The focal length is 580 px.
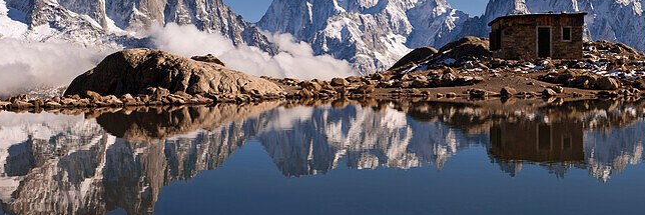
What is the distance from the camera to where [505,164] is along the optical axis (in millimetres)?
8676

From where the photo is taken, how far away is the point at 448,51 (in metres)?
45.5

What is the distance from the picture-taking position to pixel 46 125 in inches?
612

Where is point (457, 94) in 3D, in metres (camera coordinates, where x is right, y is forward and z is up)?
(6.79, 28.65, 0.65)

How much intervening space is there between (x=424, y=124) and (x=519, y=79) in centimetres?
1890

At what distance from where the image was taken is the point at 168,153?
33.1ft

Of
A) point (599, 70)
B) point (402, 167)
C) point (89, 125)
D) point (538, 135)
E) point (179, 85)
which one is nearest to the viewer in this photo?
point (402, 167)

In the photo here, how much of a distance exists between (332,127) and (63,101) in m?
12.7

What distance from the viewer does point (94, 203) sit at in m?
6.73

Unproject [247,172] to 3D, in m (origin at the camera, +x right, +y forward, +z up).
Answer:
(-1.05, 8.59, -0.93)

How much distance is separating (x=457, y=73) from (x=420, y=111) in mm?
15647

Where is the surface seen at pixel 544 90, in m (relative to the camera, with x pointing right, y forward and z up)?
(11.14, 28.12, 0.84)

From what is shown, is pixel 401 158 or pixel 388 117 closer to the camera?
pixel 401 158

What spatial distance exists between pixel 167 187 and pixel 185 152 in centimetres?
284

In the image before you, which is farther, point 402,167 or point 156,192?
point 402,167

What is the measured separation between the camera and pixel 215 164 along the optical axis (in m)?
9.23

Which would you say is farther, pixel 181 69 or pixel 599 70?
pixel 599 70

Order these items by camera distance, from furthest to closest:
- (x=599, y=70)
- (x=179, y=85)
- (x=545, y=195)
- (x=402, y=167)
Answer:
1. (x=599, y=70)
2. (x=179, y=85)
3. (x=402, y=167)
4. (x=545, y=195)

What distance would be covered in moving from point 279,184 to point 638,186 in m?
4.54

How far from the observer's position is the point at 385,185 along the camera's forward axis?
7.41m

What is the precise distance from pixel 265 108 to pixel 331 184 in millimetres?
14489

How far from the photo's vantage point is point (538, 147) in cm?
1019

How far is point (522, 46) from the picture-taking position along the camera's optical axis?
39.3m
